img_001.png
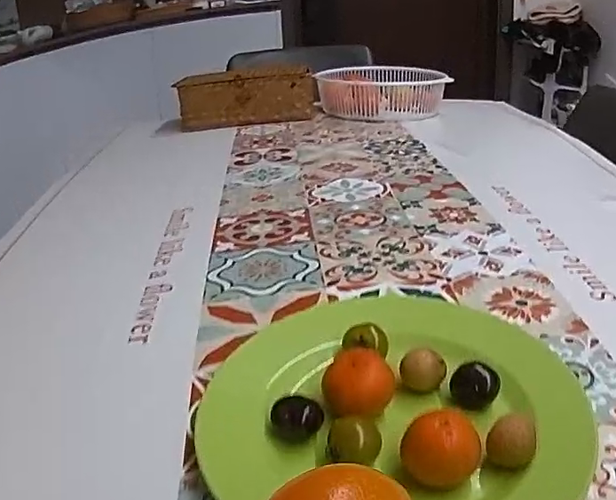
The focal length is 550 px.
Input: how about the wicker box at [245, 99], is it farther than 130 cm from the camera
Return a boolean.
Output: false
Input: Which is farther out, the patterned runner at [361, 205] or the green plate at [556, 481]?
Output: the patterned runner
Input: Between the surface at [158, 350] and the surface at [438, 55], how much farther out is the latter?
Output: roughly 198.0 cm
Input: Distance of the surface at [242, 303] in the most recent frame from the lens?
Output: roughly 42.9 cm
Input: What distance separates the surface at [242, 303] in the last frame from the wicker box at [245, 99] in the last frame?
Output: roughly 67.0 cm
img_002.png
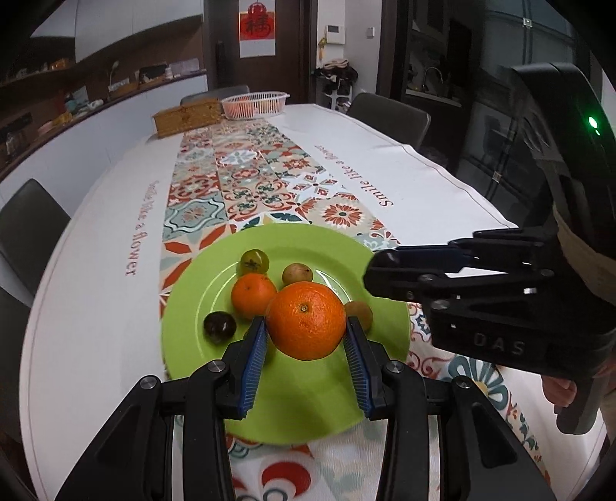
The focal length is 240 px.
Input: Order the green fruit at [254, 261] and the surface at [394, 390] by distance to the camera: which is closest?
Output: the surface at [394, 390]
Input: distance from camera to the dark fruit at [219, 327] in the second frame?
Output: roughly 17.4 cm
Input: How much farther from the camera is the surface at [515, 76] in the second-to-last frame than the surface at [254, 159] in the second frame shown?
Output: 176.1 cm
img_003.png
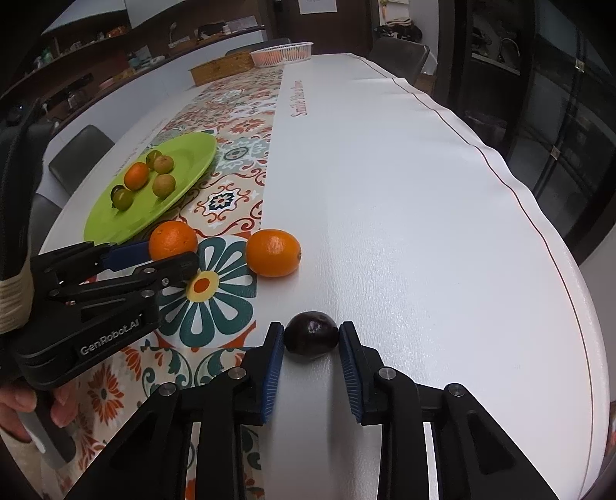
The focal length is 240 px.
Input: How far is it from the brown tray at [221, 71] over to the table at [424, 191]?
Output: roughly 99.0 cm
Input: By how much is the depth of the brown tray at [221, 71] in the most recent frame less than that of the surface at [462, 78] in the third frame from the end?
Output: 173.6 cm
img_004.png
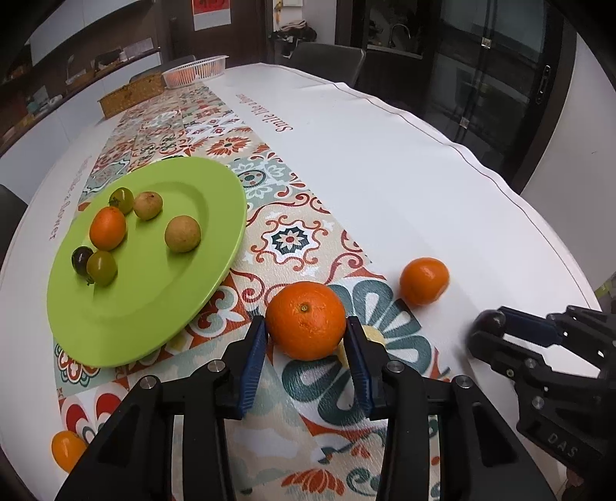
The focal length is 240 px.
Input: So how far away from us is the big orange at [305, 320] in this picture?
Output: roughly 10.1 cm
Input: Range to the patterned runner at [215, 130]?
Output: roughly 29.9 cm
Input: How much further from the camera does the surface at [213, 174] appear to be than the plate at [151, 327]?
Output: roughly 8.0 cm
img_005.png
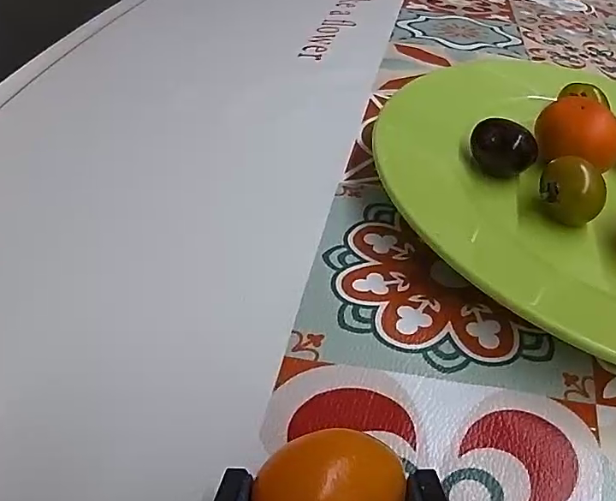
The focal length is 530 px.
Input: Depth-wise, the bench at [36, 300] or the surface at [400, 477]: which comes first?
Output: the surface at [400, 477]
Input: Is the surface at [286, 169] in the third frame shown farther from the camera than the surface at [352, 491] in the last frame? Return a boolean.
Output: true
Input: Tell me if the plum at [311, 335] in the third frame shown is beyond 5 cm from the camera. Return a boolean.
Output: true
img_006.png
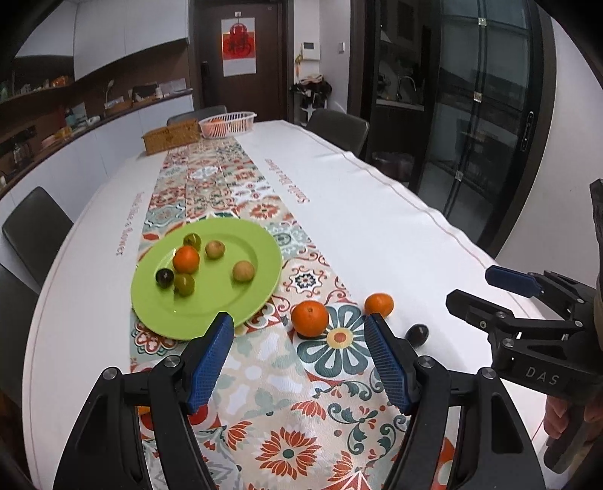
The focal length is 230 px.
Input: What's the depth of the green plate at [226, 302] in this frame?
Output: roughly 26.8 cm
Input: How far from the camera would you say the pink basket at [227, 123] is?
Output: roughly 82.6 cm
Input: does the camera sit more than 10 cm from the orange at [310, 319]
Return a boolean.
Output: true
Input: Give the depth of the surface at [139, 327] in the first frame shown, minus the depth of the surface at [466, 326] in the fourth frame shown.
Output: 27.4 cm
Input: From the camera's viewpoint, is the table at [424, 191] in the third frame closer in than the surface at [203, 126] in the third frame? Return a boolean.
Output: true
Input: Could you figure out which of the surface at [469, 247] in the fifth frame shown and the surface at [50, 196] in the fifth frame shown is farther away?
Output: the surface at [50, 196] in the fifth frame shown
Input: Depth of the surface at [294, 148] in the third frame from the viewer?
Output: roughly 24.6 cm
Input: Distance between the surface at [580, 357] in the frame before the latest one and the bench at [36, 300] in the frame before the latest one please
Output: roughly 19.7 cm
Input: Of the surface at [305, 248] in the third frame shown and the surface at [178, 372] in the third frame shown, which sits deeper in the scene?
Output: the surface at [305, 248] in the third frame shown
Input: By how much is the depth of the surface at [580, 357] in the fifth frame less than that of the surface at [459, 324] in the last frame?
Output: 8.9 cm
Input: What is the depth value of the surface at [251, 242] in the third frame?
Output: roughly 14.4 cm
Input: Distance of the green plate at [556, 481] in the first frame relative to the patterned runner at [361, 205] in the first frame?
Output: roughly 41.0 cm
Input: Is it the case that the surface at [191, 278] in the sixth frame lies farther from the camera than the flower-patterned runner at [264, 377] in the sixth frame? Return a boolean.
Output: true
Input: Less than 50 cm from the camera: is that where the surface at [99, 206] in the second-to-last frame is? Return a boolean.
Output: true
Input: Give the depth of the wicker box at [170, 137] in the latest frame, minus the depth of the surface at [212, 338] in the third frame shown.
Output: 65.0 cm
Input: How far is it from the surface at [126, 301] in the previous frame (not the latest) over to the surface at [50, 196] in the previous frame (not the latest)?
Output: roughly 9.3 cm
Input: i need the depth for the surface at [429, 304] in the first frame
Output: roughly 36.9 cm
